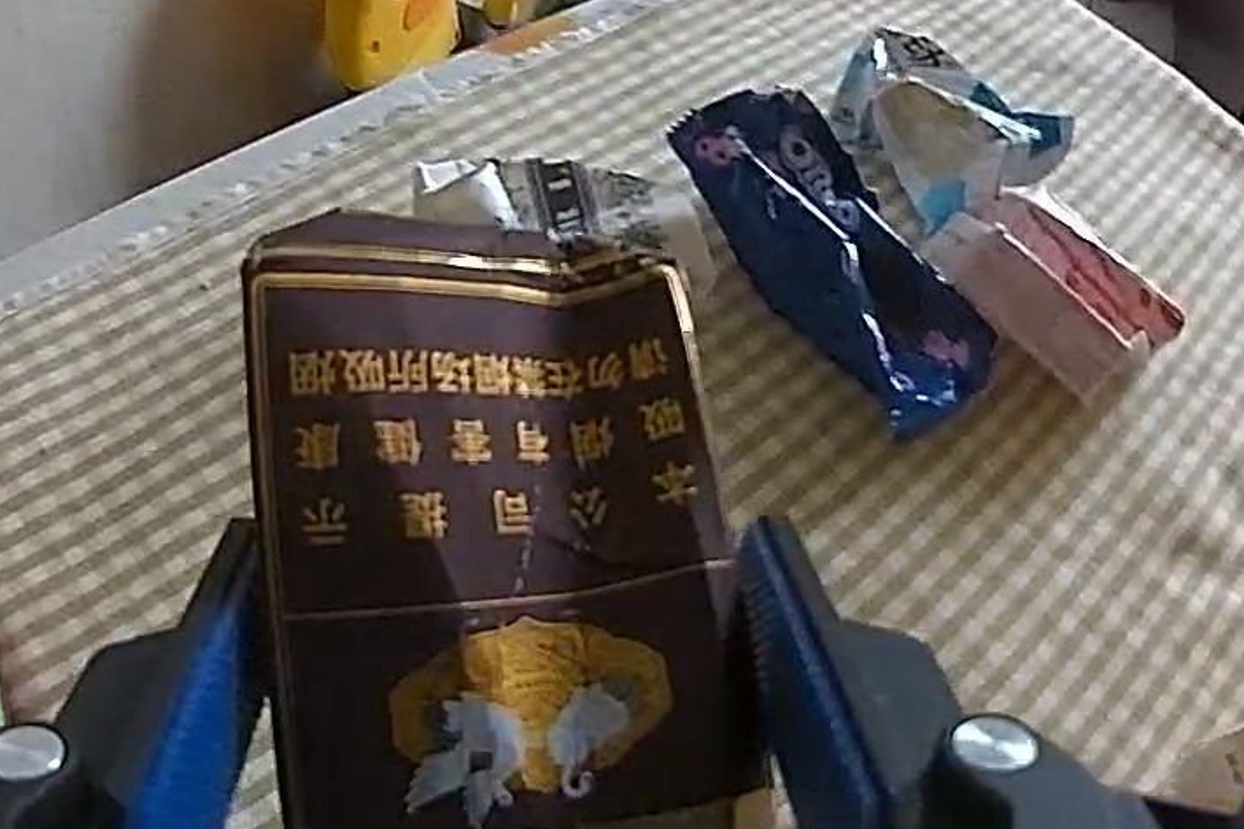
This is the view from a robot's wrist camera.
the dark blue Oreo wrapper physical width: 2 inches
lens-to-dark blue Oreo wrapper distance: 13 inches
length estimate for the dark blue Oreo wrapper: 5 inches
